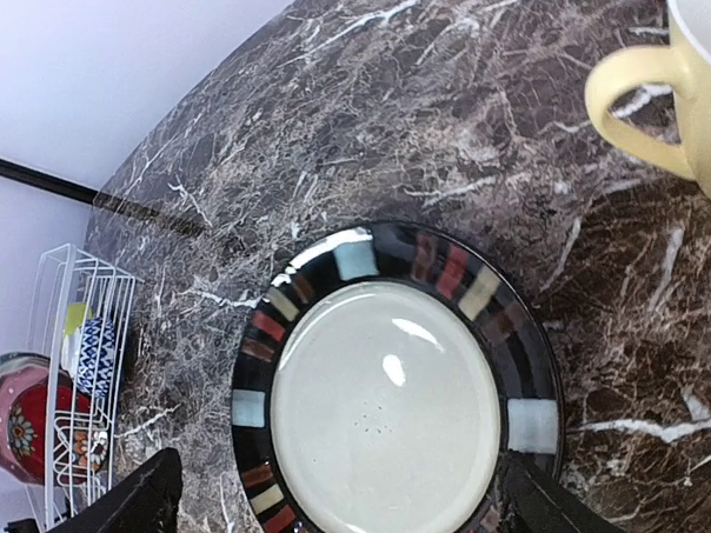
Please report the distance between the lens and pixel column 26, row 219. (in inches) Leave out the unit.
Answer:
28.0
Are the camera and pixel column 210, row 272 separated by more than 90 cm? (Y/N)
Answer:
N.
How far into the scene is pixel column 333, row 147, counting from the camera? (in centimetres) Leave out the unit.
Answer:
30.7
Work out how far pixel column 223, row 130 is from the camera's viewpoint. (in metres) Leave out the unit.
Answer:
0.439
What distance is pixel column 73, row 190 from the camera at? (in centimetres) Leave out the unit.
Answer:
80.4
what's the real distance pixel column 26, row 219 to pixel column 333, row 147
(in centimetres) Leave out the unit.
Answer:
84.5
